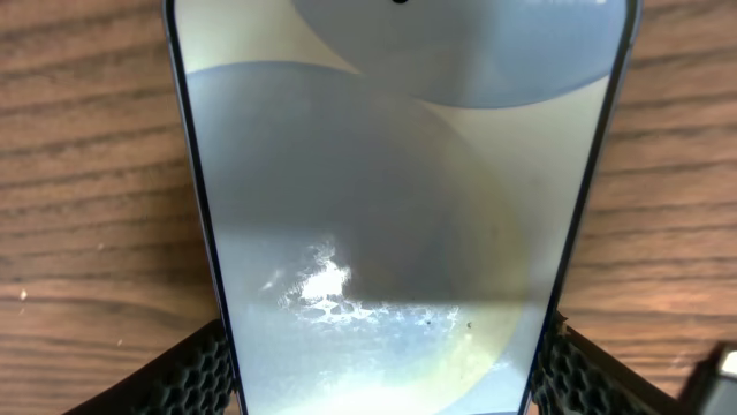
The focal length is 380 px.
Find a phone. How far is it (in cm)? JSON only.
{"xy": [397, 120], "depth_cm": 6.6}
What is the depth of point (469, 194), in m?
0.072
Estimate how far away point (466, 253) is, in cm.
7.7
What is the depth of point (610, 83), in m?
0.064
